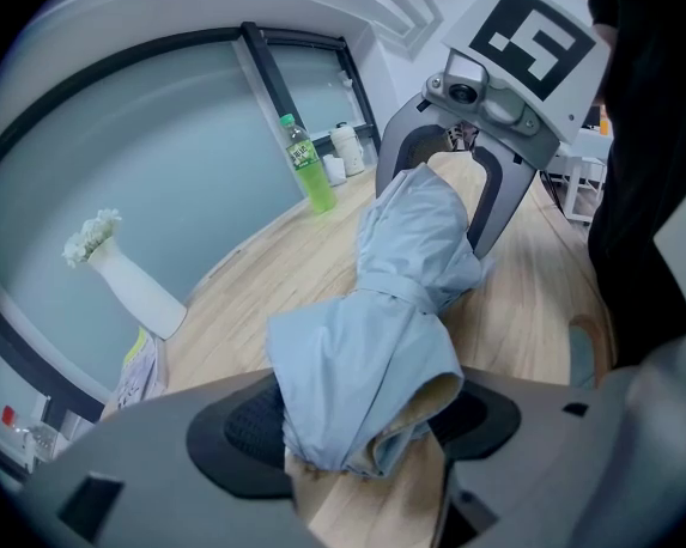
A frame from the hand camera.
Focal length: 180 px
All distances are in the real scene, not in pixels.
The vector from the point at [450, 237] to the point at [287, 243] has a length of 334 mm.
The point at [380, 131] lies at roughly 1354 mm from the camera.
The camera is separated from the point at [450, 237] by 123 mm.
